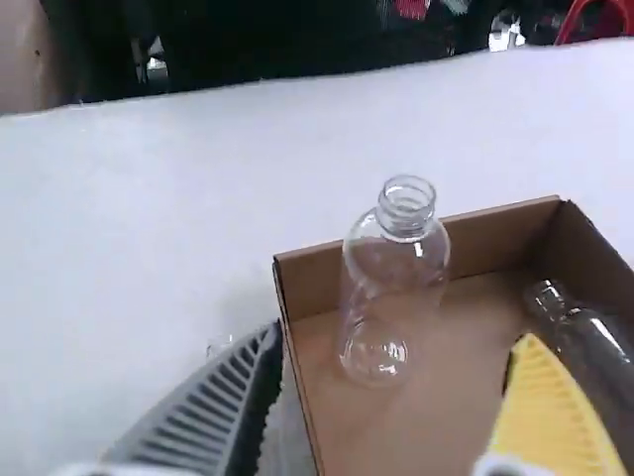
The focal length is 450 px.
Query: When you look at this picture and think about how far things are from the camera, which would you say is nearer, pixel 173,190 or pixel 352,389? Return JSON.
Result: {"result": "pixel 352,389"}
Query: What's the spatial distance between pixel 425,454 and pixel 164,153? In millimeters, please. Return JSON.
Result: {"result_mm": 253}
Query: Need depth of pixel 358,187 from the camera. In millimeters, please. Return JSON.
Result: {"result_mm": 289}
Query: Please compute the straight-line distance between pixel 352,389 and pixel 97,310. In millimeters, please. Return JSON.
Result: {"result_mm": 140}
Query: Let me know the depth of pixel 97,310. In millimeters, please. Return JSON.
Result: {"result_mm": 239}
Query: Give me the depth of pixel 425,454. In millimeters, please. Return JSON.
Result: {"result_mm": 192}
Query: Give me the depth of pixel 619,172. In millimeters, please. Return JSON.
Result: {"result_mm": 293}
